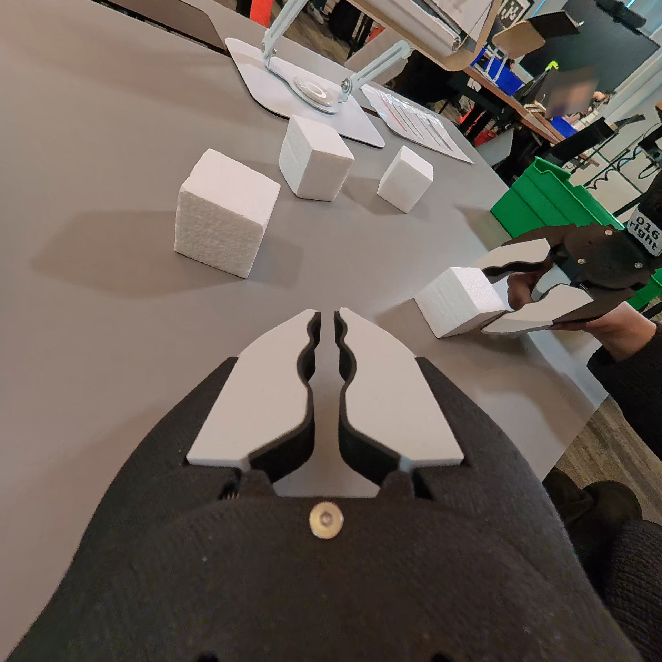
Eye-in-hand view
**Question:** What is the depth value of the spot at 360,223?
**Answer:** 0.306 m

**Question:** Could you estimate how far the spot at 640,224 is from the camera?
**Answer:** 0.239 m

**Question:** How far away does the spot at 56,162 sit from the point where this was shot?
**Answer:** 0.175 m

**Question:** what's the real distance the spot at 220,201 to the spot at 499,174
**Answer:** 3.899 m

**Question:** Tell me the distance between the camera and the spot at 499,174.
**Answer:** 3.093 m

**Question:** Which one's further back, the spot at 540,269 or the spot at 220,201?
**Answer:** the spot at 540,269

